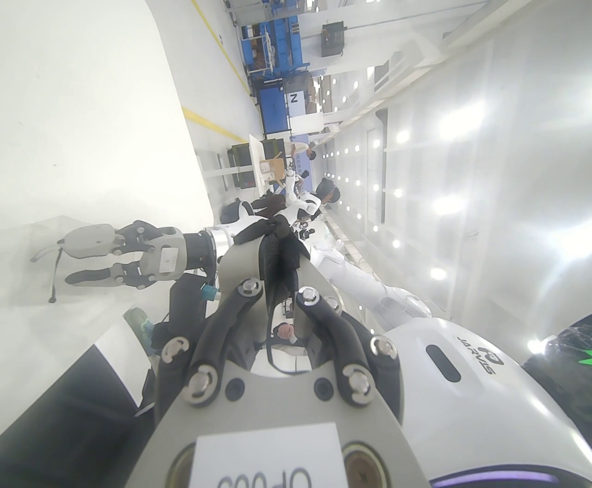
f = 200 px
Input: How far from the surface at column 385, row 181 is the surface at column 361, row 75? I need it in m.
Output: roughly 2.960 metres
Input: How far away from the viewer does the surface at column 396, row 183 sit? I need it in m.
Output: roughly 5.549 metres
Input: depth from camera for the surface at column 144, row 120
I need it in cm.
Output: roughly 44.7 centimetres
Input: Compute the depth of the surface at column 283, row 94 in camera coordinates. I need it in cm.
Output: roughly 546.5 centimetres
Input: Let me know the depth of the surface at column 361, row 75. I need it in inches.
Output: roughly 222.7 inches
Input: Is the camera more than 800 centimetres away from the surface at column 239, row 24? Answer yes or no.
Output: no
